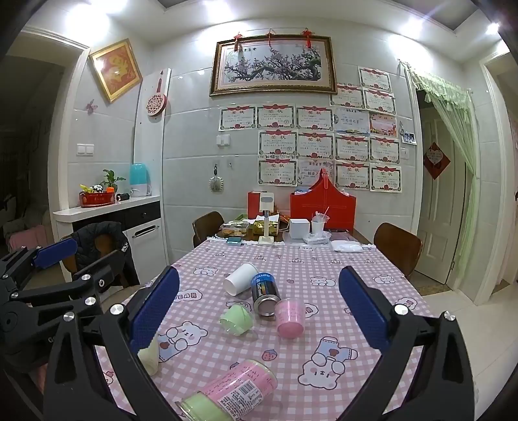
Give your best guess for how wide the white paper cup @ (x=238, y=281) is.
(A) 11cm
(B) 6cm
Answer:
B
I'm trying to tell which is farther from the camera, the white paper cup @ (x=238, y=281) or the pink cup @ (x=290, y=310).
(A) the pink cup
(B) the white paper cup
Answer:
B
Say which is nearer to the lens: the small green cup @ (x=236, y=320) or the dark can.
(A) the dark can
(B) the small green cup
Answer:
B
